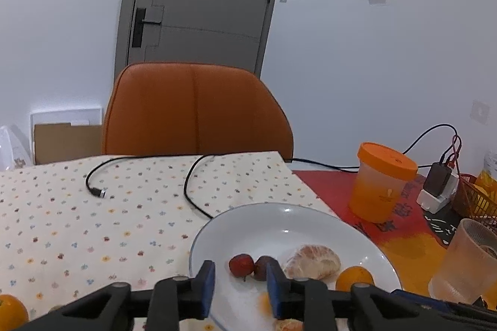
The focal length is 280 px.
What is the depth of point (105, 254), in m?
0.257
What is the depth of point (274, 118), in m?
0.676
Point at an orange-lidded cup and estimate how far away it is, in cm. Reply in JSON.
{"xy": [384, 172], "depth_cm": 35.9}
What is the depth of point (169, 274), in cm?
25.4
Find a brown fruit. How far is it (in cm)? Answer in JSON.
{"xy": [241, 264], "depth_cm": 25.3}
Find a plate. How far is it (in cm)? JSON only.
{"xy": [258, 229], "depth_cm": 30.7}
